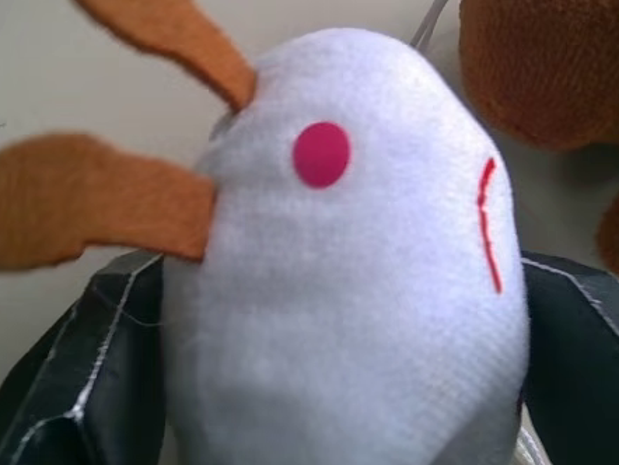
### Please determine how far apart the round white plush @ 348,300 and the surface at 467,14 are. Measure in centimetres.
8.4 cm.

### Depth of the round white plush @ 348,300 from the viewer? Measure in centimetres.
6.5 cm.

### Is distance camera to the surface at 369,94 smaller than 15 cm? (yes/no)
Yes.

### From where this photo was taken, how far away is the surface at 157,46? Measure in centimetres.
6.4 cm.

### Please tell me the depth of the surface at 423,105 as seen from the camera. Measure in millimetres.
77 mm.

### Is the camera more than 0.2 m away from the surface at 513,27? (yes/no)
No.

